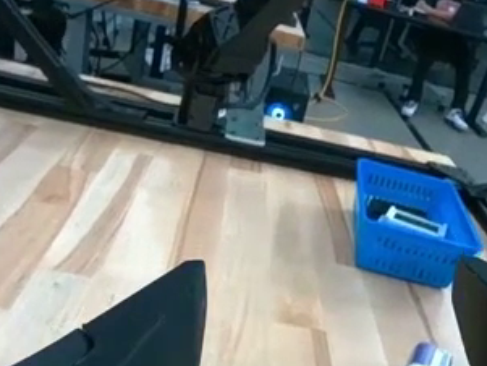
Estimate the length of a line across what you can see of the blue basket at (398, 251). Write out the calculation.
Actual size ≈ 12.0 cm
Opposite edges: (355, 211), (481, 245)
Apparent size = √((481 − 355)² + (245 − 211)²) = 131 px
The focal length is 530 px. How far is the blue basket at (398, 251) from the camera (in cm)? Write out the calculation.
Distance from the camera = focal length × actual size ÷ apparent size = 530 × 12.0 ÷ 131 = 48.5 cm
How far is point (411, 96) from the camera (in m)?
4.42
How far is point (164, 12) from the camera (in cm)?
152.8
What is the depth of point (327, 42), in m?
4.44
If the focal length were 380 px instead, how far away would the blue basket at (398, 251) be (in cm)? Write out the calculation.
Distance from the camera = focal length × actual size ÷ apparent size = 380 × 12.0 ÷ 131 = 34.8 cm
